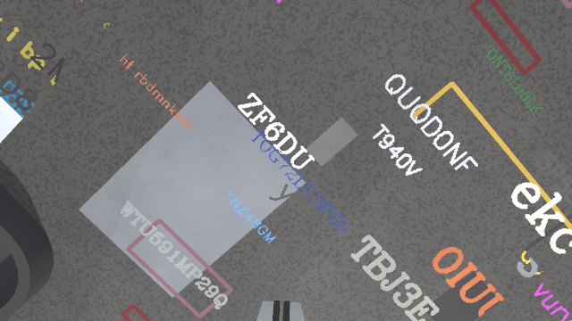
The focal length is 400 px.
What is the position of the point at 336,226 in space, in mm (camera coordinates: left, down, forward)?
(-25, 33, 198)

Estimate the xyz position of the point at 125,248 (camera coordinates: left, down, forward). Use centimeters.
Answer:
(8.2, 4.5, 20.5)

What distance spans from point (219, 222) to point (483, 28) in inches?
5.96

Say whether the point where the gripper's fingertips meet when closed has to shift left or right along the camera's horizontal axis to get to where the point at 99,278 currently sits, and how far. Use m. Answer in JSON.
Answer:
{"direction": "left", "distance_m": 0.097}

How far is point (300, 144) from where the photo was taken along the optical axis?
0.623ft

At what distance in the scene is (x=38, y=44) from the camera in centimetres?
18.4

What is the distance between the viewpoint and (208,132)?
19.0cm

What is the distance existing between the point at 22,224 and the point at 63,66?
3.13 inches

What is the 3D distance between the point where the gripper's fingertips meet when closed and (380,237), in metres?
0.12

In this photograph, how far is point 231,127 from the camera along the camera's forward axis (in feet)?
0.62

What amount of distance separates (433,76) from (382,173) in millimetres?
50

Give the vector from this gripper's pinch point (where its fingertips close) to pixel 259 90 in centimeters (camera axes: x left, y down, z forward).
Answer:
(1.1, -6.5, 9.6)

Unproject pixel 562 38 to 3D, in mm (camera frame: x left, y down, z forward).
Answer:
(-122, -54, 175)

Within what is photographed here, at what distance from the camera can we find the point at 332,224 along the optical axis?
0.20 meters

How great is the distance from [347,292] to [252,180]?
77 mm

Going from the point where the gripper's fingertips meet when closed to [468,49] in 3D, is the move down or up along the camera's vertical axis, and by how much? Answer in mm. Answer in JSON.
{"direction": "up", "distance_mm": 83}

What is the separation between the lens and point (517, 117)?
7.23 inches

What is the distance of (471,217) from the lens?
0.20 m

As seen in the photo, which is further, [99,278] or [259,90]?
[99,278]

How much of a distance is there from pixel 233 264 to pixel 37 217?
103 millimetres

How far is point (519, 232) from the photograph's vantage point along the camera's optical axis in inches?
7.71

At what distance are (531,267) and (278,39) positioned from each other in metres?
0.17

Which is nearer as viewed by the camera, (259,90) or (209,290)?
(259,90)

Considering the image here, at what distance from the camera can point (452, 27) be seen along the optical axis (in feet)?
0.58
